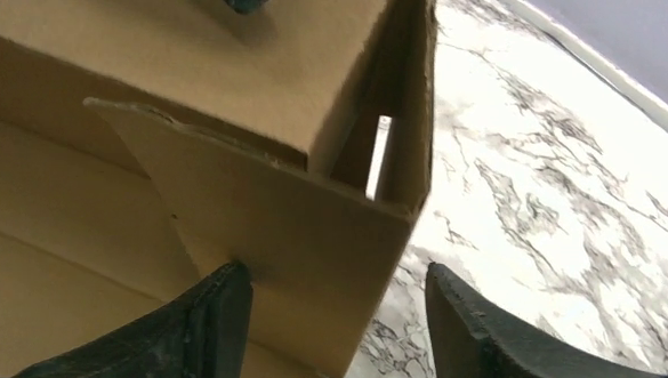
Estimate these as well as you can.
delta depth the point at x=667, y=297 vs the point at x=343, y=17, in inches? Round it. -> Around 7 inches deeper.
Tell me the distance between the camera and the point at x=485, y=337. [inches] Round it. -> About 3 inches.
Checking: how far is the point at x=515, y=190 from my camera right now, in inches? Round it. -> Looks like 13 inches.
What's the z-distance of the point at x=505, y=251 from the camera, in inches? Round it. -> Looks like 11 inches.
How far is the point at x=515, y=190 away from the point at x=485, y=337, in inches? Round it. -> Just about 10 inches.
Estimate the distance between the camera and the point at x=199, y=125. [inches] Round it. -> Approximately 3 inches.
